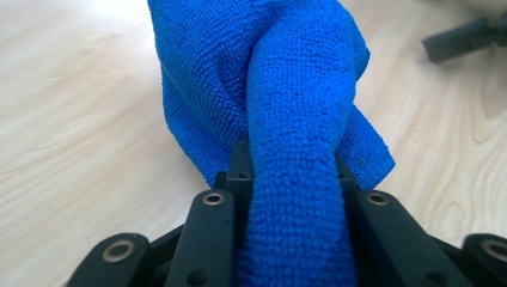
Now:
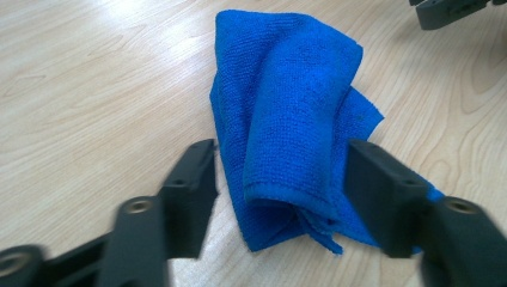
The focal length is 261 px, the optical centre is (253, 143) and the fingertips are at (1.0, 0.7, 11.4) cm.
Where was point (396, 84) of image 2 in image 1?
[404, 108]
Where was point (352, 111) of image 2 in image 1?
[350, 151]
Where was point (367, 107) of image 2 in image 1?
[373, 146]
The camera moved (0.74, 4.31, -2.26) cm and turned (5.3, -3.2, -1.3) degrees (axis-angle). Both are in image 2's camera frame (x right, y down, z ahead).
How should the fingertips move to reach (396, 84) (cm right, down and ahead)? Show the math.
In image 1: (404, 108)
Lens distortion: small
Without the rotation = (404, 108) rotated by (-5.3, 3.2, 1.3) degrees = (423, 135)
Shift in y = 135 - 84 = 51 px
Pixels from centre = 135 - 143 = -8 px
Depth = (focal length * move down - pixels from centre * move ahead) / shift = (261 * 4.31 - (-8) * (-2.26)) / 51 = (1124.91 - 18.08) / 51 = 1106.83 / 51 = 21.7 cm
Right of the camera = (x - centre x) * depth / focal length = (396 - 253) * 21.7 / 261 = 11.9 cm
Down from the camera = (y - centre y) * depth / focal length = (84 - 143) * 21.7 / 261 = -4.9 cm
Offset = (right, down, depth) - fingertips = (11.9, -4.9, 21.7) - (1.0, 0.7, 11.4) = (10.9, -5.6, 10.3) cm
Would the fingertips close on that exact spot? no
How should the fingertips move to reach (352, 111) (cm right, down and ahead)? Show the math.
In image 1: (350, 151)
Lens distortion: small
Without the rotation = (350, 151) rotated by (-5.3, 3.2, 1.3) degrees = (367, 178)
Shift in y = 178 - 111 = 67 px
Pixels from centre = 178 - 143 = 35 px
Depth = (focal length * move down - pixels from centre * move ahead) / shift = (261 * 4.31 - 35 * (-2.26)) / 67 = (1124.91 - (-79.1)) / 67 = 1204.01 / 67 = 18.0 cm
Right of the camera = (x - centre x) * depth / focal length = (352 - 253) * 18.0 / 261 = 6.8 cm
Down from the camera = (y - centre y) * depth / focal length = (111 - 143) * 18.0 / 261 = -2.2 cm
Offset = (right, down, depth) - fingertips = (6.8, -2.2, 18.0) - (1.0, 0.7, 11.4) = (5.8, -2.9, 6.6) cm
Would the fingertips close on that exact spot? no
